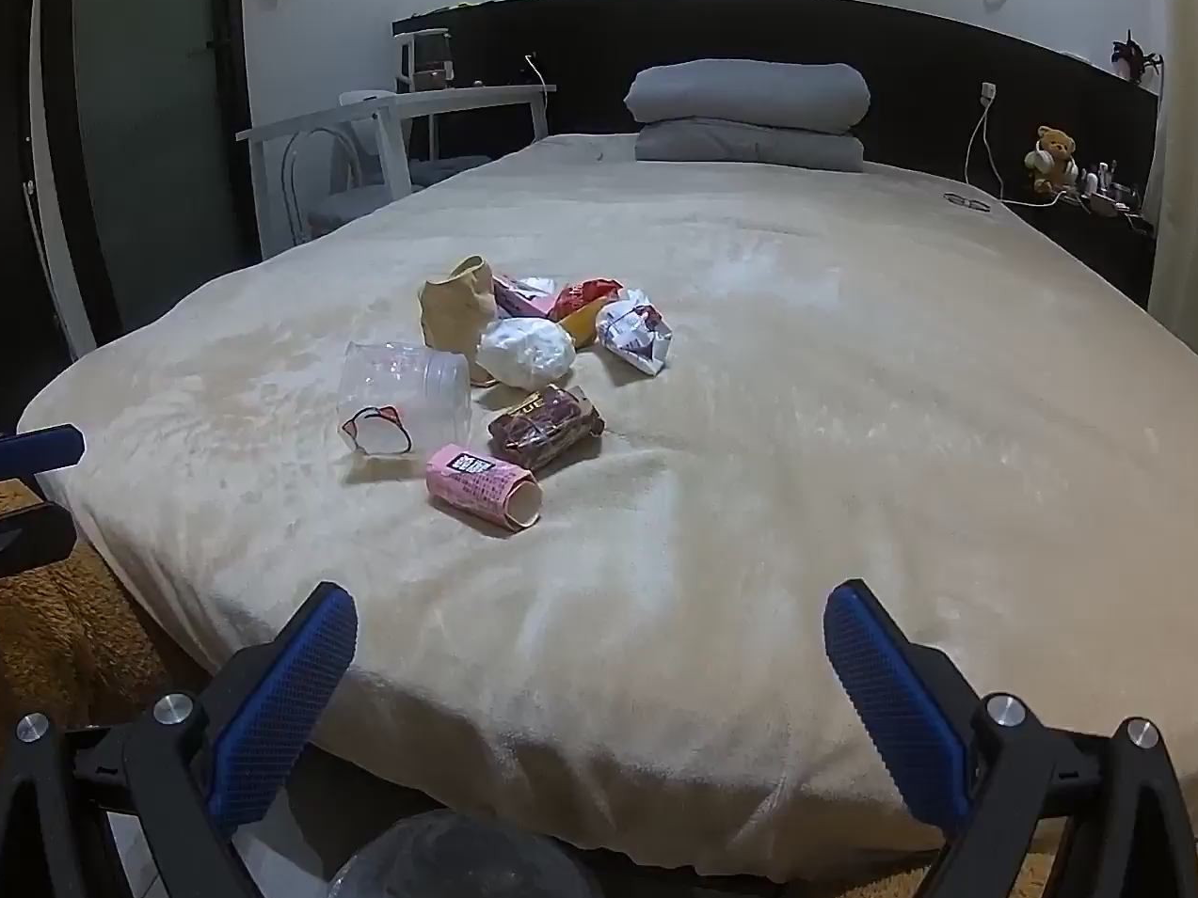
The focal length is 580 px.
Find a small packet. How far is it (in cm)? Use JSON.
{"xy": [532, 432], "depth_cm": 32.0}
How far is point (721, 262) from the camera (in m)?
0.59
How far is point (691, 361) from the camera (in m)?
0.41
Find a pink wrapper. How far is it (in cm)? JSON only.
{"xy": [500, 491], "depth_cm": 29.0}
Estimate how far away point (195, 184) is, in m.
1.29
